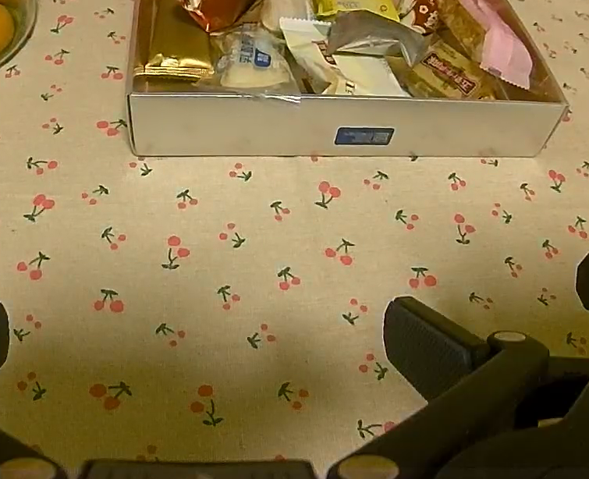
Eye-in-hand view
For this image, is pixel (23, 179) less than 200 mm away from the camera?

no

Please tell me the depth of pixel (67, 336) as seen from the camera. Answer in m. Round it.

0.24

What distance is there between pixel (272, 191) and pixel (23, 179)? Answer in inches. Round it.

5

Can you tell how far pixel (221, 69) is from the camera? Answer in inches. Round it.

11

